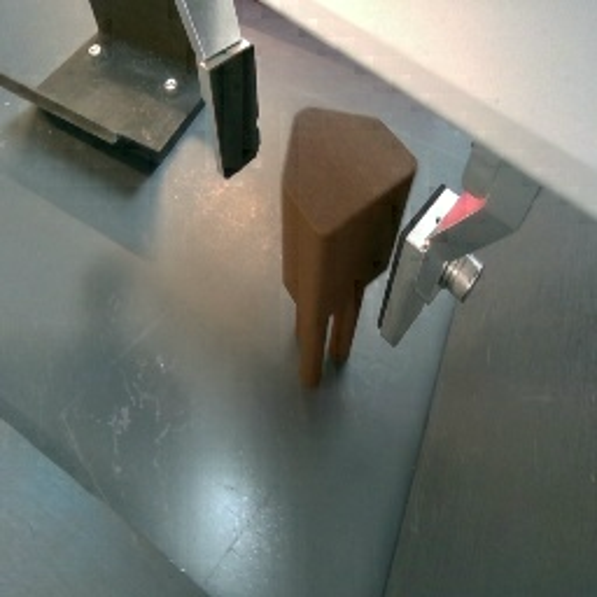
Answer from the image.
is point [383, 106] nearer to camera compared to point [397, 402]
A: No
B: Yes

A

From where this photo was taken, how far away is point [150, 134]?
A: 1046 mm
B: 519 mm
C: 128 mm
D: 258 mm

D

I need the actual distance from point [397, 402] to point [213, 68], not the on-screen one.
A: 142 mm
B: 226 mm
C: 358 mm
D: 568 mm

A

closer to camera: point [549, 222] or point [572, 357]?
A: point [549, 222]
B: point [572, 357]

B

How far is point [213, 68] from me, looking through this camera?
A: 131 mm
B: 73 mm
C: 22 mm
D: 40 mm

A

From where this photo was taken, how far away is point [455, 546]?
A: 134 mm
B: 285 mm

A

